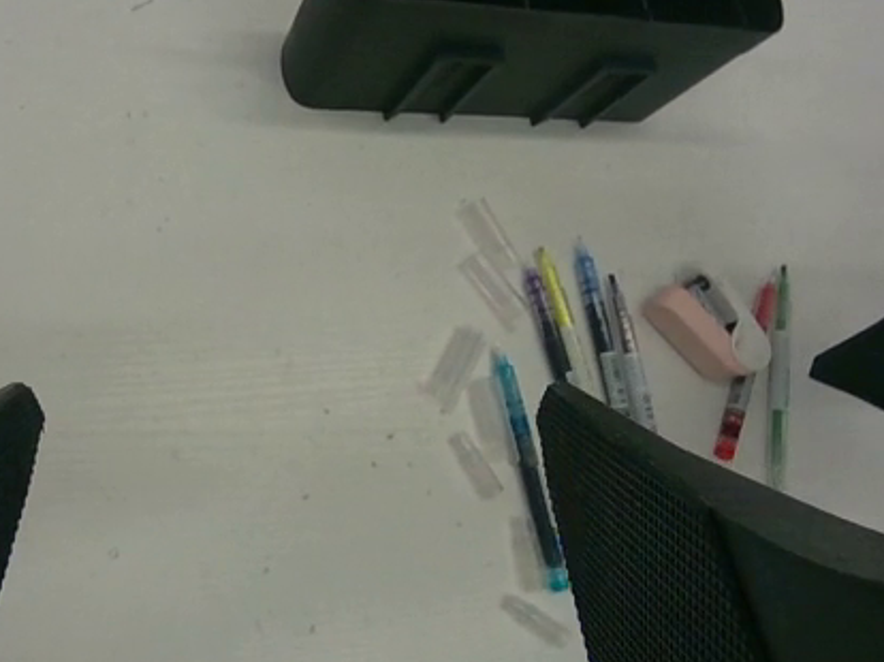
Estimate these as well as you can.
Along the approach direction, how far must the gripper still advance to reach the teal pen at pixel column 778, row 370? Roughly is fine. About 21 cm.
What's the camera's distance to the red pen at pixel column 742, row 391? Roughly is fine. Depth: 46 cm.
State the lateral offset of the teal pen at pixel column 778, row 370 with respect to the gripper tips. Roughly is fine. Approximately 27 cm right.
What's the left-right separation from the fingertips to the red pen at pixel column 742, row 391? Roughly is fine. 24 cm right, more or less.
